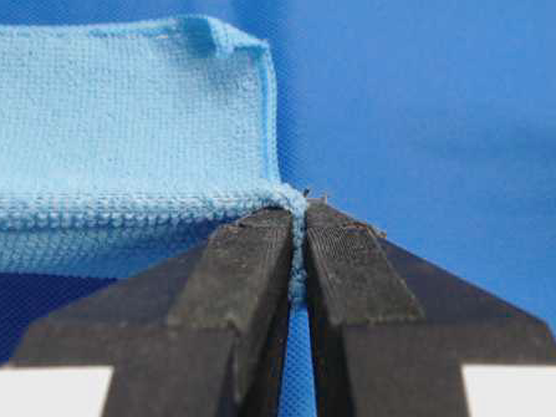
[request] the spot at pixel (474, 215) or the spot at pixel (378, 269) nearer to camera
[reply] spot at pixel (378, 269)
[request] How far back from the lens is the spot at pixel (508, 130), in metres?
[reply] 0.258
[request] Where along the depth axis is the spot at pixel (120, 0), counting from the camera, in metres?
[reply] 0.254
[request] Which is closer to where the photo was taken from, the spot at pixel (458, 47) or the spot at pixel (4, 403)?
[reply] spot at pixel (4, 403)
